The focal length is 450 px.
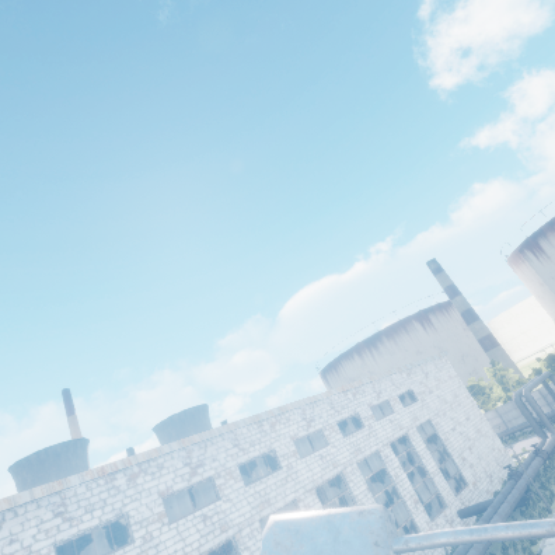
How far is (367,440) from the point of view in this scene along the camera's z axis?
101 ft

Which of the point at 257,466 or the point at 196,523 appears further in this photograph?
the point at 257,466

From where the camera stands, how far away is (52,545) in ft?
51.0

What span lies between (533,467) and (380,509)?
127ft

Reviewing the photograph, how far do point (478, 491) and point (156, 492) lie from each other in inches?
1094

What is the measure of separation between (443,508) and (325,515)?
3475cm

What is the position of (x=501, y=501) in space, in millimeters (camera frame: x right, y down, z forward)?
(14100, 14184, 30959)

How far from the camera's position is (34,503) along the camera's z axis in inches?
622

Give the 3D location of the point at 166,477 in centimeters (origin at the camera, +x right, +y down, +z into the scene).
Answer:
(-489, 853, 1972)

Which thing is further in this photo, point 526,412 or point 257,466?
point 257,466

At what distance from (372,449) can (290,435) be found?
23.9ft

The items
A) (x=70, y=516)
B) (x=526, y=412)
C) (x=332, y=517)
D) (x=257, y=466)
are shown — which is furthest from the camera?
(x=257, y=466)

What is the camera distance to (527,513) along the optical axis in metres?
29.3

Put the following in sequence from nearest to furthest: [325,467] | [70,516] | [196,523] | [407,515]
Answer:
1. [70,516]
2. [196,523]
3. [325,467]
4. [407,515]

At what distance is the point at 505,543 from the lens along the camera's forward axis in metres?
27.4

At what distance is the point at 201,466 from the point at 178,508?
2125cm

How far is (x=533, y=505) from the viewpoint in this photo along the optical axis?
3092 centimetres

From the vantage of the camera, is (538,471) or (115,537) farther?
(538,471)

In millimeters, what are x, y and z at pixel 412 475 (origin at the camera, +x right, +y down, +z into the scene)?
(11079, 16479, 39862)

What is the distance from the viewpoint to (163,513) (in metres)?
18.8

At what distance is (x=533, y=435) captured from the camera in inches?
2168

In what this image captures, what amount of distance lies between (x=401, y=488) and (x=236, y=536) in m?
14.0

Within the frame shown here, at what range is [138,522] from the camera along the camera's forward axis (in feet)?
58.8
